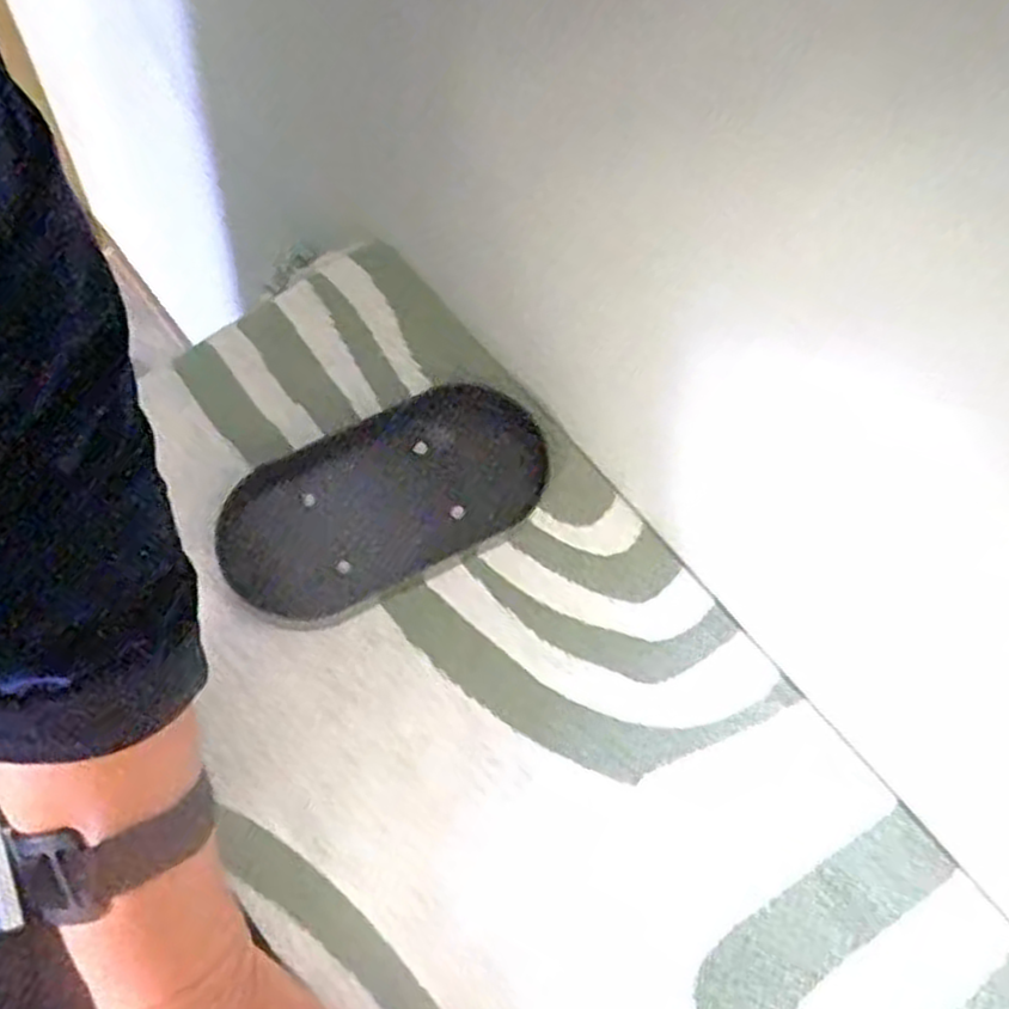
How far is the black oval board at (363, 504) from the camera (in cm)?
45.0
